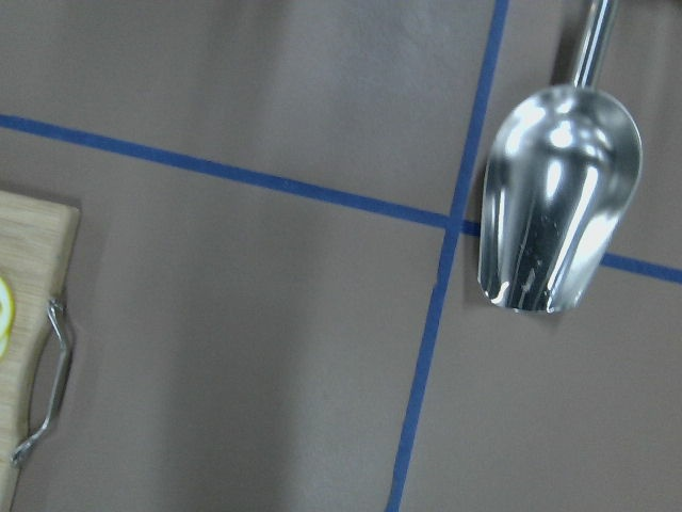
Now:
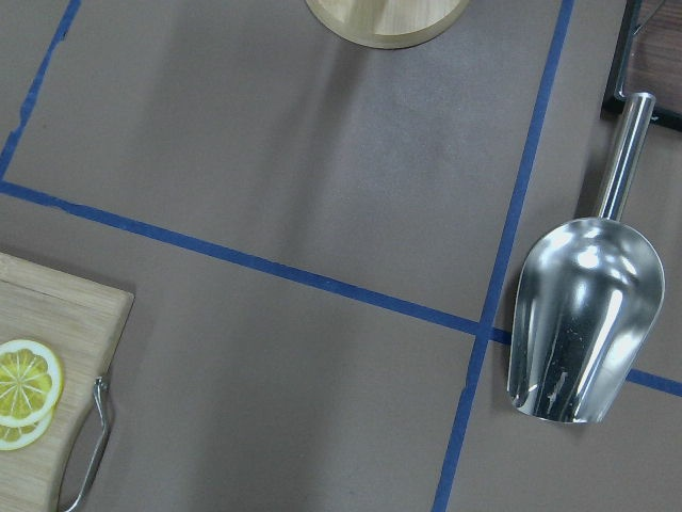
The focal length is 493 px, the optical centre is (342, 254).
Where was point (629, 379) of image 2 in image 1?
[604, 263]
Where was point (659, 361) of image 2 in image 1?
[637, 243]
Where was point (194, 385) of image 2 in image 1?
[154, 300]
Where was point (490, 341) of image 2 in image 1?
[461, 234]
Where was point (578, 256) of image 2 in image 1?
[551, 134]
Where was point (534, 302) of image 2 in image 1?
[504, 190]
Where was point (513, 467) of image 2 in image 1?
[486, 359]
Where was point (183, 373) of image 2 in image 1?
[141, 289]
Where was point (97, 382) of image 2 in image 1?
[50, 303]
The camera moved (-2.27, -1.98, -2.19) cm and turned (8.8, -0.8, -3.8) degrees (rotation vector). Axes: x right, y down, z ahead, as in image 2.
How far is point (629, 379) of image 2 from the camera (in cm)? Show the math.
In image 1: (604, 263)
Lens distortion: small
Corrected for the turn = (604, 263) rotated by (-8.8, 0.8, 3.8) degrees = (614, 358)
Shift in y = 358 − 379 = -21 px
Pixels from centre = 358 − 254 = 104 px
Depth = (focal length × move down − pixels from centre × move ahead) / shift = (493 × (-1.98) − 104 × (-2.19)) / (-21) = (-976.14 − (-227.76)) / (-21) = -748.38 / (-21) = 35.6 cm
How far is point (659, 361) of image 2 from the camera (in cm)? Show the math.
In image 1: (637, 243)
Lens distortion: small
Corrected for the turn = (637, 243) rotated by (-8.8, 0.8, 3.8) degrees = (647, 340)
Shift in y = 340 − 361 = -21 px
Pixels from centre = 340 − 254 = 86 px
Depth = (focal length × move down − pixels from centre × move ahead) / shift = (493 × (-1.98) − 86 × (-2.19)) / (-21) = (-976.14 − (-188.34)) / (-21) = -787.8 / (-21) = 37.5 cm
